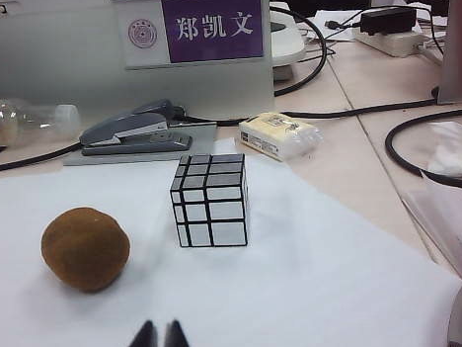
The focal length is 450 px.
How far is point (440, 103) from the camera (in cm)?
58.0
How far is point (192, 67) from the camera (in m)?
0.583
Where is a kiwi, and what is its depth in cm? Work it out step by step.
Position in the image: (86, 249)
Edge pixels: (56, 217), (116, 278)
Apparent span = √((116 - 56)² + (278 - 217)²) = 86 px
Real span ≈ 6.8 cm
Depth = focal length · real span / apparent span = 450 · 6.8 / 86 = 35.6 cm
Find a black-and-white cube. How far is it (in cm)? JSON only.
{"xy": [209, 199], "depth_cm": 35.4}
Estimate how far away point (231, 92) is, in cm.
59.5
